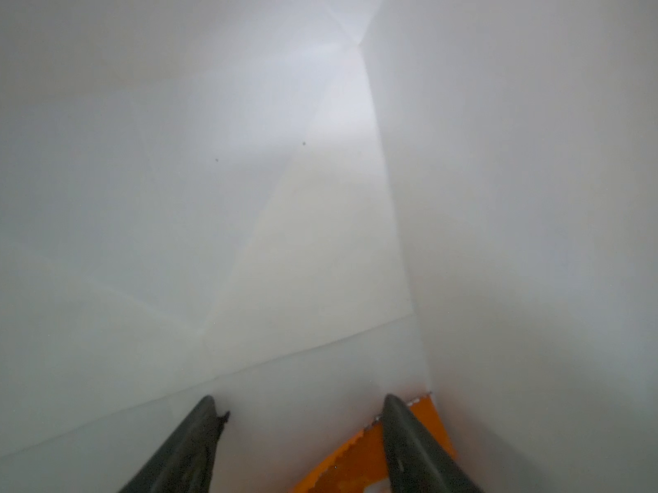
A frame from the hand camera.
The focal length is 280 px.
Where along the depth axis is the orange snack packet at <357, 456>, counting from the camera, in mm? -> 96 mm, roughly.
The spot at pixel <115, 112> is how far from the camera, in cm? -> Roughly 7.9 cm from the viewpoint.
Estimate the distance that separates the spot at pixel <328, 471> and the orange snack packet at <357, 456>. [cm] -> It's about 1.1 cm.
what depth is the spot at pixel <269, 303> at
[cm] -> About 9.2 cm.
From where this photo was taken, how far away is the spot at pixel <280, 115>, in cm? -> Close to 8.9 cm.
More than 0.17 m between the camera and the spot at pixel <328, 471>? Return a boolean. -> false
